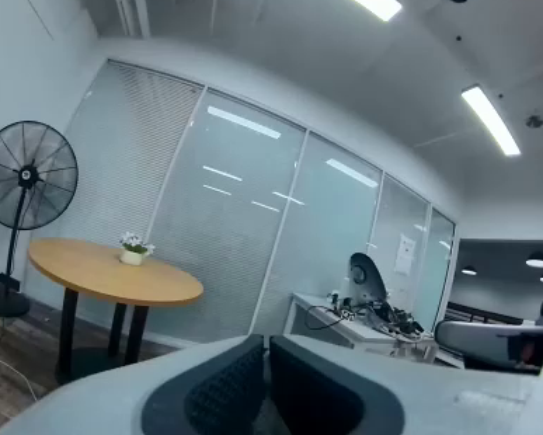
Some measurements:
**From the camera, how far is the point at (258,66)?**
approximately 2.04m

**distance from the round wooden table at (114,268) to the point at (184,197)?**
approximately 0.92m

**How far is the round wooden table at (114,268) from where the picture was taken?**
approximately 0.91m

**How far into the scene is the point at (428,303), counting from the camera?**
approximately 2.73m

